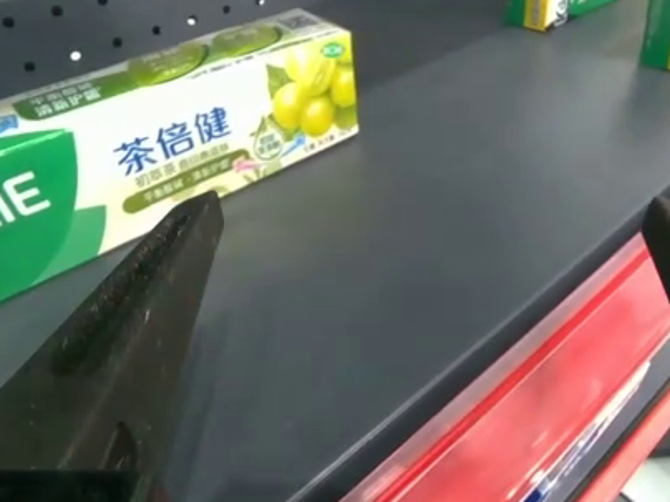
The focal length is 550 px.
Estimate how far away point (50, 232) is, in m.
0.195
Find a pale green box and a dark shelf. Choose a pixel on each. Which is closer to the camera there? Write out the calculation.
Pale green box: at (75, 171), depth ≈ 19.1 cm
Dark shelf: at (488, 221), depth ≈ 21.7 cm
Depths: 19.1 < 21.7
Closer: pale green box
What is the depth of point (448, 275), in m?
0.197
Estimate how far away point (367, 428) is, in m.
0.155
